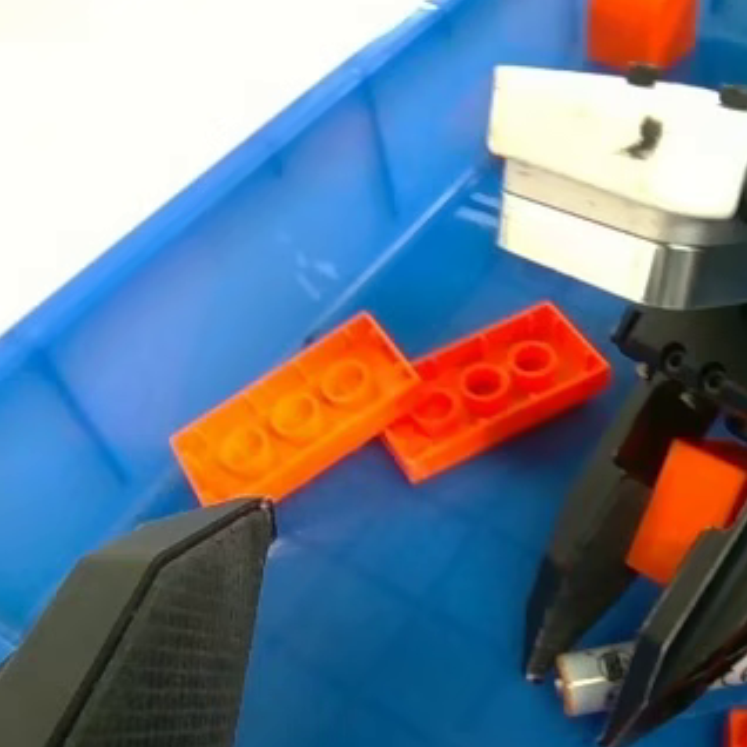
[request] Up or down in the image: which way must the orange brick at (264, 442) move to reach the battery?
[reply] down
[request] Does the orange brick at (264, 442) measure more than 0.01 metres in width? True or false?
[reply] true
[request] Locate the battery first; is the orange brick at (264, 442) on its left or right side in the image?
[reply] left
